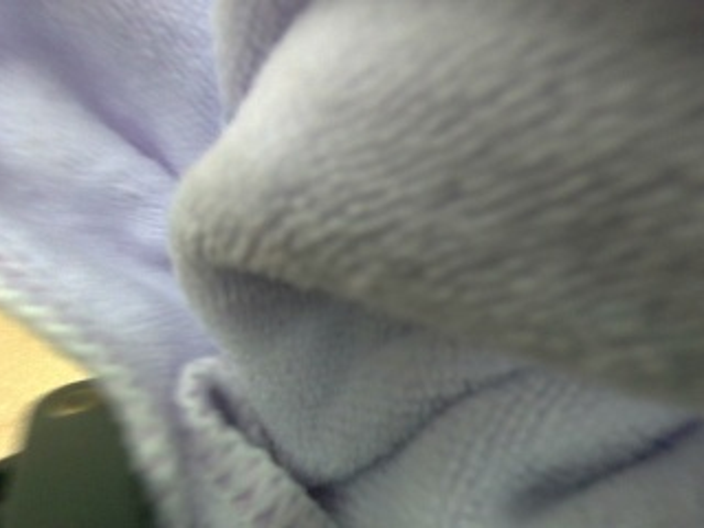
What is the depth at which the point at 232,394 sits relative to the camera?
0.076 m

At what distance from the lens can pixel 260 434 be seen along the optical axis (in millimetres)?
74

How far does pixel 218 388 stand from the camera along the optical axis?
7.7 centimetres

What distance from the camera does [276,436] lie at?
0.241 feet

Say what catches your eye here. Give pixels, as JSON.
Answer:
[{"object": "towel", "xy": [463, 221]}]
